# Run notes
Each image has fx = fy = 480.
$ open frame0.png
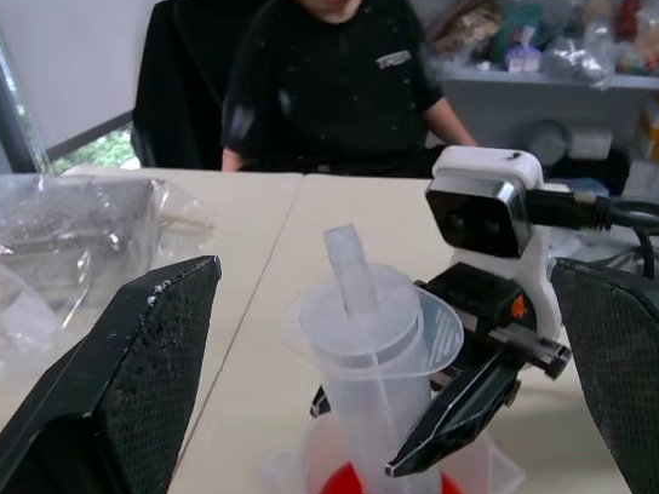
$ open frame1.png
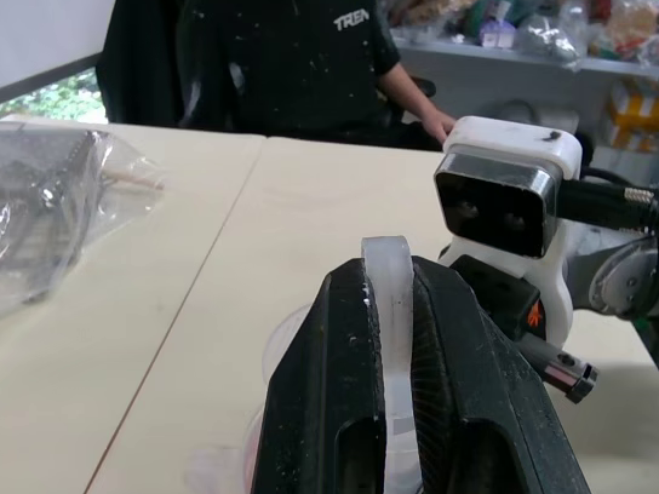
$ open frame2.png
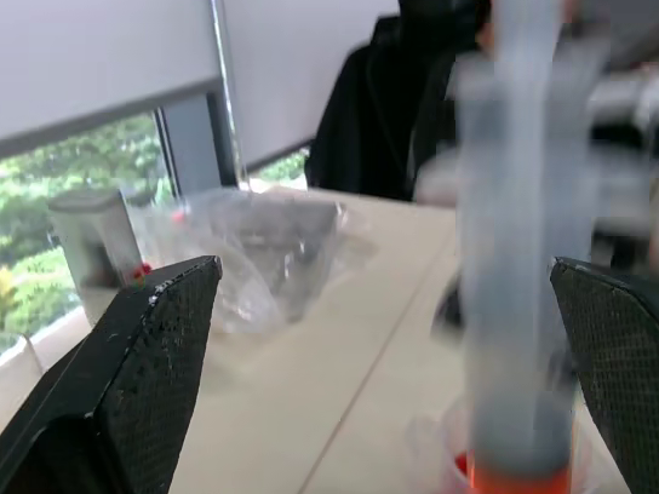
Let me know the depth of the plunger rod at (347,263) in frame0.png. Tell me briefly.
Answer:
Maybe 16.0 centimetres.
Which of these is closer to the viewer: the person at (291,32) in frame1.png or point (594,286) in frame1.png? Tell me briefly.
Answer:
Point (594,286) in frame1.png, I think.
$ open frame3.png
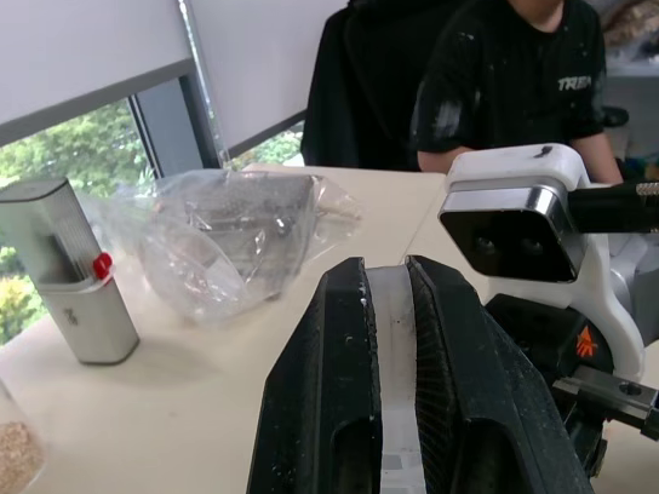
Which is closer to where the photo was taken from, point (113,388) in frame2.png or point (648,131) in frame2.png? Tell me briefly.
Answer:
Point (113,388) in frame2.png is nearer.
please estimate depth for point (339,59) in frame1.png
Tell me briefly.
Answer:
That's 94.8 centimetres.
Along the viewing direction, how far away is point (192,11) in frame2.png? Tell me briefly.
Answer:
It's 93.1 centimetres away.
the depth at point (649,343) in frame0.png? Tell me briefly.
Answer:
That's 6.9 centimetres.
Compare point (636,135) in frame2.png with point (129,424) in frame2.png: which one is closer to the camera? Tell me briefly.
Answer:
Should be point (129,424) in frame2.png.
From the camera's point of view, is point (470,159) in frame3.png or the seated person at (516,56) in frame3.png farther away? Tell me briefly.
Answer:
That would be the seated person at (516,56) in frame3.png.
